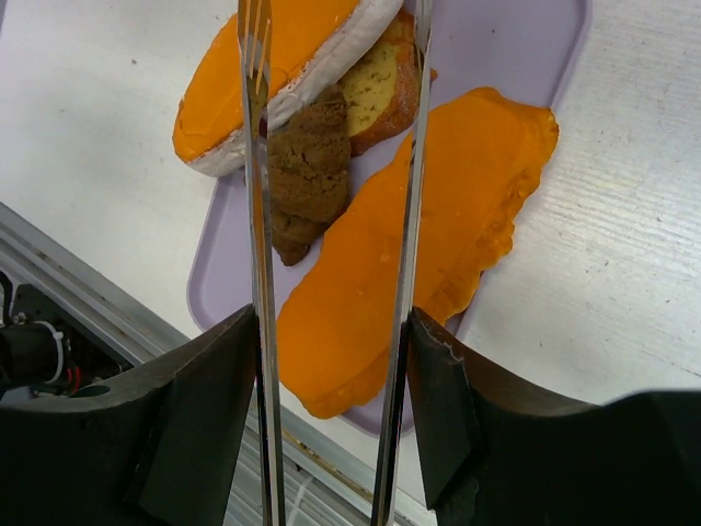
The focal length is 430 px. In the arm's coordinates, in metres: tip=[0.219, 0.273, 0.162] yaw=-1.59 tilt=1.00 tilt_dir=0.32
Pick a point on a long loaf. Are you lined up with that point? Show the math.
Long loaf: pixel (471, 186)
Going straight down, the gripper lands at: (444, 301)
Offset right in the image ≈ 0.028 m
Offset up in the image ≈ 0.062 m
Image right, in the arm's axes = (cos(yaw), sin(yaw)) = (cos(-1.59), sin(-1.59)) = (-0.019, -1.000)
Image up, in the arm's axes = (-sin(yaw), cos(yaw)) = (1.000, -0.019)
Move = offset right × image right + offset up × image up = 0.028 × (-0.019, -1.000) + 0.062 × (1.000, -0.019) = (0.061, -0.029) m
Goal = tip + move = (0.219, 0.273) + (0.061, -0.029) = (0.280, 0.244) m
Length of the move = √(0.061² + (-0.029)²) = 0.068 m
Lined up (within 0.02 m)? 0.068 ≥ 0.02, so no
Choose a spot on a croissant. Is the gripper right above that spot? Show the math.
Croissant: pixel (312, 164)
Going straight down, the gripper lands at: (444, 301)
Offset right in the image ≈ -0.064 m
Offset up in the image ≈ 0.083 m
Image right, in the arm's axes = (cos(yaw), sin(yaw)) = (cos(-1.59), sin(-1.59)) = (-0.019, -1.000)
Image up, in the arm's axes = (-sin(yaw), cos(yaw)) = (1.000, -0.019)
Move = offset right × image right + offset up × image up = -0.064 × (-0.019, -1.000) + 0.083 × (1.000, -0.019) = (0.084, 0.062) m
Goal = tip + move = (0.219, 0.273) + (0.084, 0.062) = (0.303, 0.335) m
Length of the move = √(0.084² + 0.062²) = 0.104 m
Lined up (within 0.02 m)? 0.104 ≥ 0.02, so no
